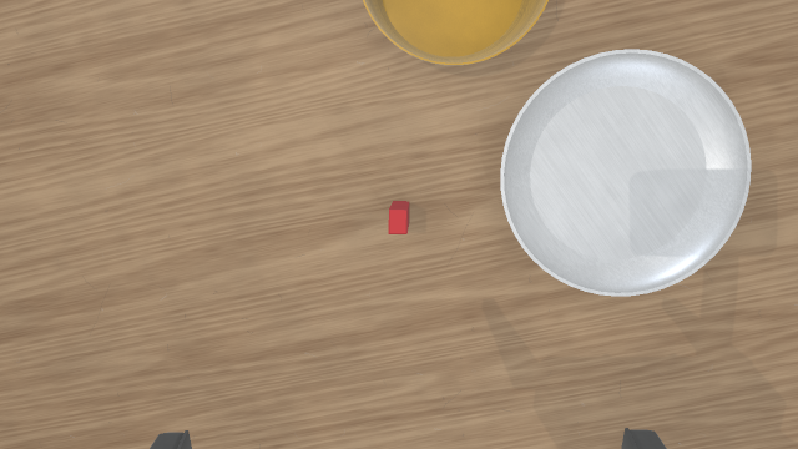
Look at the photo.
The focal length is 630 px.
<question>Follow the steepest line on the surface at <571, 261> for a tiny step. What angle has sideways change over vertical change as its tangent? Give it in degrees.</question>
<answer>64 deg</answer>
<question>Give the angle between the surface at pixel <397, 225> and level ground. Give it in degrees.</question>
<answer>0 deg</answer>
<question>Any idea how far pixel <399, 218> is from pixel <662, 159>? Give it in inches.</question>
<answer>8.6 inches</answer>
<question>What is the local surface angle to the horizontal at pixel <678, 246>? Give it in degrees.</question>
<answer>24 deg</answer>
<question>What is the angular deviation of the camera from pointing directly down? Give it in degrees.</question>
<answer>9 deg</answer>
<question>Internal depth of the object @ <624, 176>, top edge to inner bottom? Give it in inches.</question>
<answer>0.7 inches</answer>
